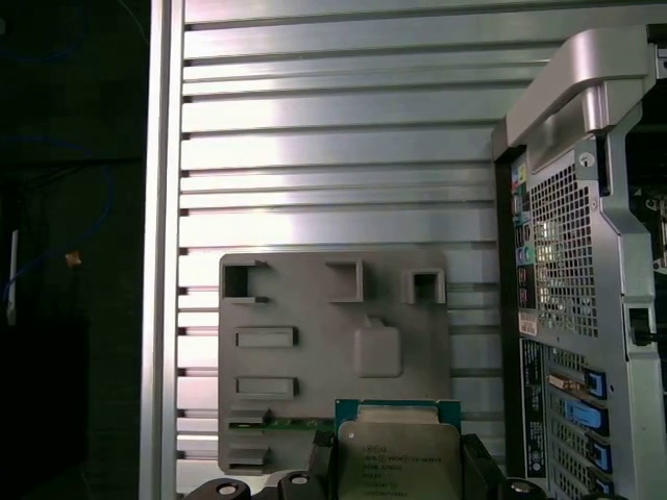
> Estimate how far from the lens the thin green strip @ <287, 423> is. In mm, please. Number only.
370
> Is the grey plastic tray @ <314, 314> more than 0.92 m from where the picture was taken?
No
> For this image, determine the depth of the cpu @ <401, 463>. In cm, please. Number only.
13.7
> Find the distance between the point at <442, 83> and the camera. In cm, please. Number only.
40.2
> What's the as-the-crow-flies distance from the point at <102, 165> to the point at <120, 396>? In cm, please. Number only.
73.4
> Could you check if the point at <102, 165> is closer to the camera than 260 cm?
Yes
